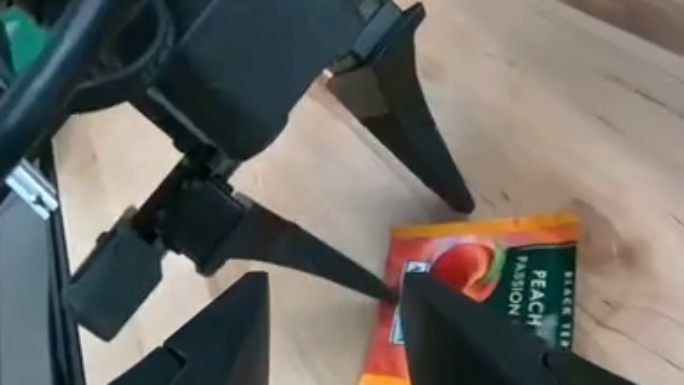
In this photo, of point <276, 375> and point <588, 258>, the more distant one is point <276, 375>.
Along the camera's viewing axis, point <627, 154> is 20 centimeters out.
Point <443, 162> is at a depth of 22 centimeters.
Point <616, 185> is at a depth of 20 centimeters.
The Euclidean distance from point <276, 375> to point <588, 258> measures 13 centimeters.
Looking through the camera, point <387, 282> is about 23 centimeters away.
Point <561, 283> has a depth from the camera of 19 centimeters.
